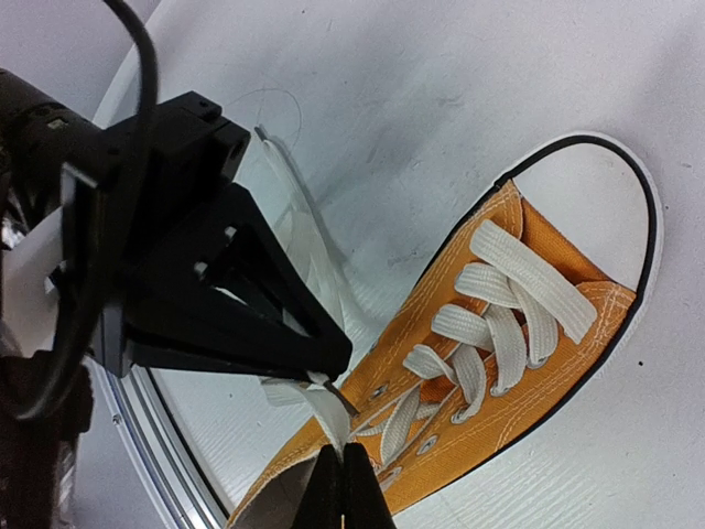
Along the camera's viewing axis, point (608, 316) is 11.3 centimeters out.
Along the camera's viewing axis, the shoe located at (485, 432) is 12.7 centimeters out.
Along the camera's viewing axis, point (169, 435) is 28.2 centimeters out.
Along the camera's viewing axis, point (423, 313) is 14.4 centimeters out.
Along the camera's viewing axis, point (589, 168) is 11.3 centimeters out.
Along the camera's viewing axis, point (581, 144) is 11.6 centimeters out.
